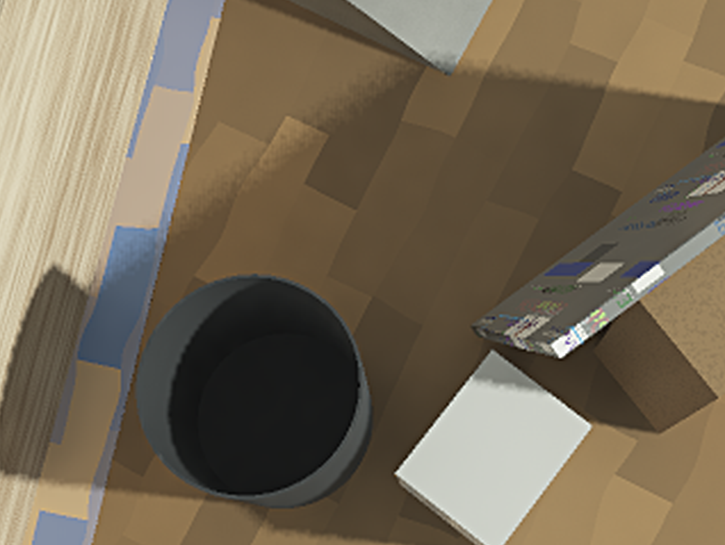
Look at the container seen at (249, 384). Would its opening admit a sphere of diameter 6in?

no

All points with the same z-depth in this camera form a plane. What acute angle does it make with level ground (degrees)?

about 15°

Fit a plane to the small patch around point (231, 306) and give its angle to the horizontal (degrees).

about 89°

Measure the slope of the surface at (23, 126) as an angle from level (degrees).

about 90°

